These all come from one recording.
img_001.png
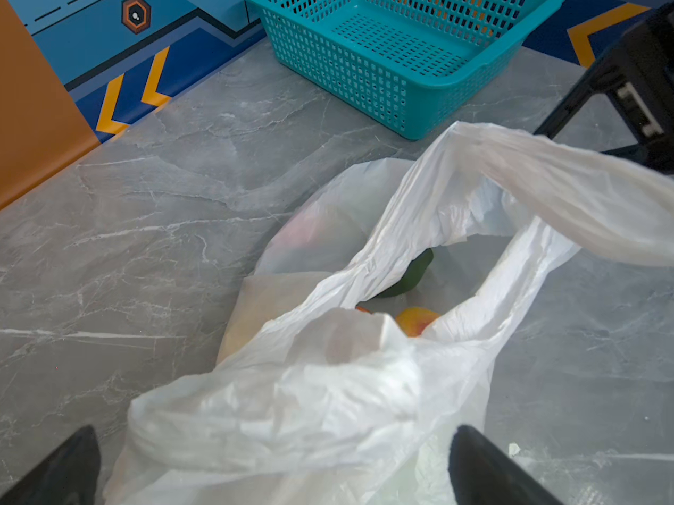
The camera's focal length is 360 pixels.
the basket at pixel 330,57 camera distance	45.4cm.
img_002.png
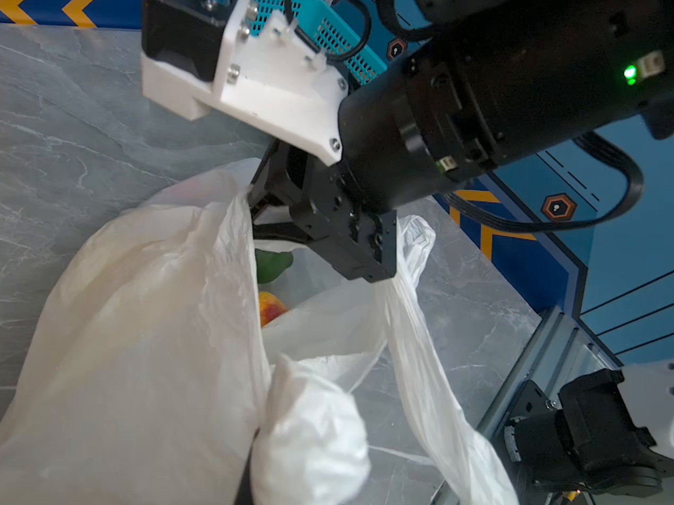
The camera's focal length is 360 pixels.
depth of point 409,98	15.3cm.
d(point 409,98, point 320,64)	4.1cm.
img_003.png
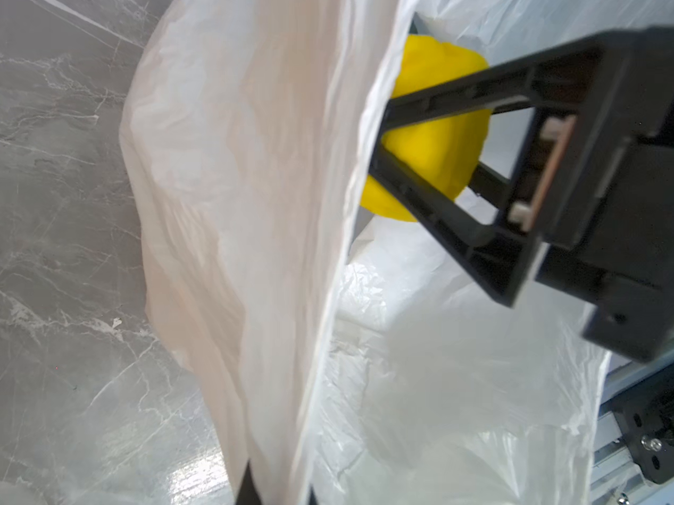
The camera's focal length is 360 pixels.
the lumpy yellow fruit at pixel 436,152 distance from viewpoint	15.8cm.
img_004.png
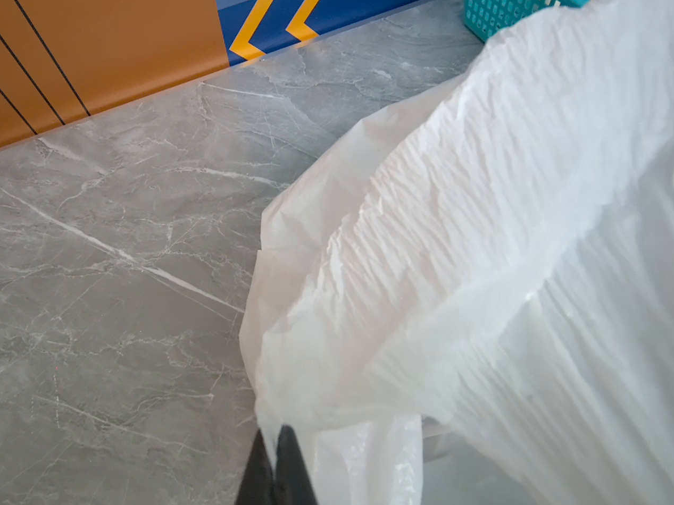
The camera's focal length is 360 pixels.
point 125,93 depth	43.7cm.
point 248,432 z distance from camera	25.8cm.
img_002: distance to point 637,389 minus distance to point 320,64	20.2cm.
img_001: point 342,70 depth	45.7cm.
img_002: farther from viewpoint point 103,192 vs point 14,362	Point 103,192.
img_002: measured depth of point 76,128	36.8cm.
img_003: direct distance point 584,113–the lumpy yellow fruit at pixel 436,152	6.4cm.
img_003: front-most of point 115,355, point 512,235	Point 512,235.
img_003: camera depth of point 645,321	10.4cm.
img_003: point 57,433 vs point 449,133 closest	Point 449,133.
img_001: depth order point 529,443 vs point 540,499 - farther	Point 529,443.
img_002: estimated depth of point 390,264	18.4cm.
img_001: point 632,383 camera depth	33.4cm.
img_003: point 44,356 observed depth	22.9cm.
